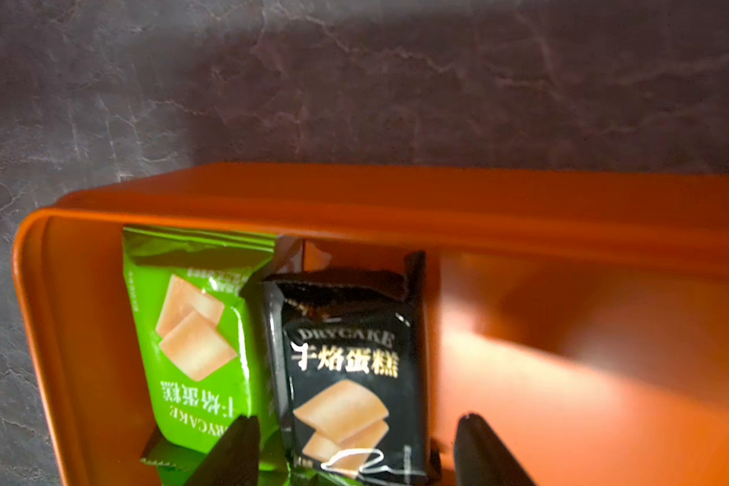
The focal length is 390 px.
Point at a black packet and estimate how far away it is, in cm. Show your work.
Position in the image: (345, 316)
Edges: (344, 267), (358, 479)
Size in the image = √((358 - 344)² + (479 - 267)²) = 212 px
True size ≈ 6.7 cm
Distance from the camera = focal length × true size / size in the image = 390 × 6.7 / 212 = 12.3 cm
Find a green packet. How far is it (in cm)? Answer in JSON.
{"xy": [186, 270], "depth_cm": 11.7}
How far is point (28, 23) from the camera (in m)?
0.164
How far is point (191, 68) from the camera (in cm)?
14.0
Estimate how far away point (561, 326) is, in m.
0.111
